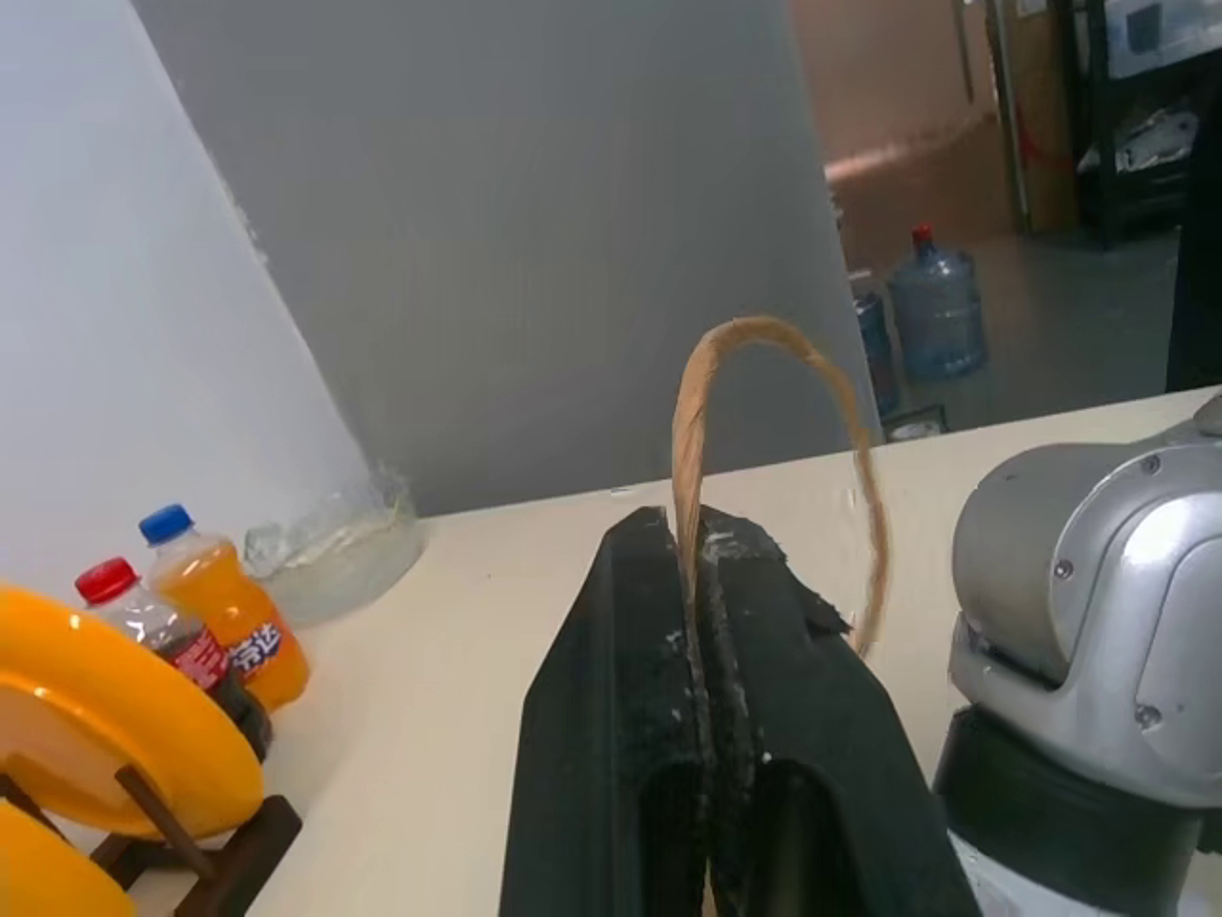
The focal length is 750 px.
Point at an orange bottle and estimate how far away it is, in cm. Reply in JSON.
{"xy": [197, 572], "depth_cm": 47.6}
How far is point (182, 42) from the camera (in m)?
0.680
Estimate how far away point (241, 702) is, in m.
0.458
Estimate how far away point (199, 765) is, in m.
0.334
